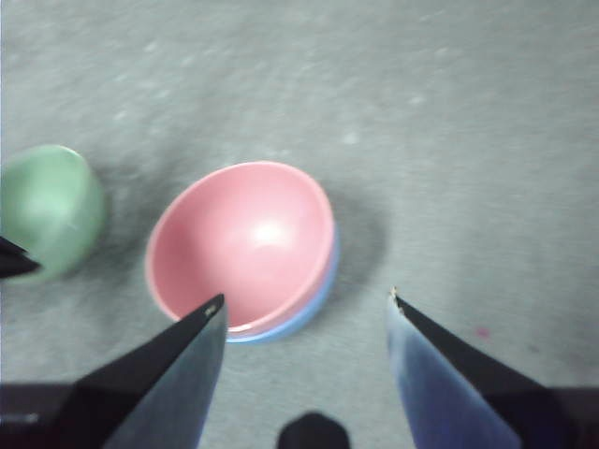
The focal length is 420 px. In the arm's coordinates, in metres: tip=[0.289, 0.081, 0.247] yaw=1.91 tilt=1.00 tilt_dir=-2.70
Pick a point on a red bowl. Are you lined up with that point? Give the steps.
Red bowl: at (241, 243)
Where the gripper would land if it went straight down: (350, 435)
Offset right in the picture ≈ -0.092 m
Offset up in the picture ≈ 0.159 m
Picture right, in the arm's axes = (cos(yaw), sin(yaw)) = (cos(1.91), sin(1.91)) = (-0.333, 0.943)
Picture up, in the arm's axes = (-sin(yaw), cos(yaw)) = (-0.943, -0.333)
Move = offset right × picture right + offset up × picture up = -0.092 × (-0.333, 0.943) + 0.159 × (-0.943, -0.333) = (-0.119, -0.140) m
Goal = tip + move = (0.289, 0.081) + (-0.119, -0.140) = (0.170, -0.059) m
Length of the move = √((-0.119)² + (-0.140)²) = 0.184 m
Lined up (within 0.02 m)? 0.184 ≥ 0.02, so no
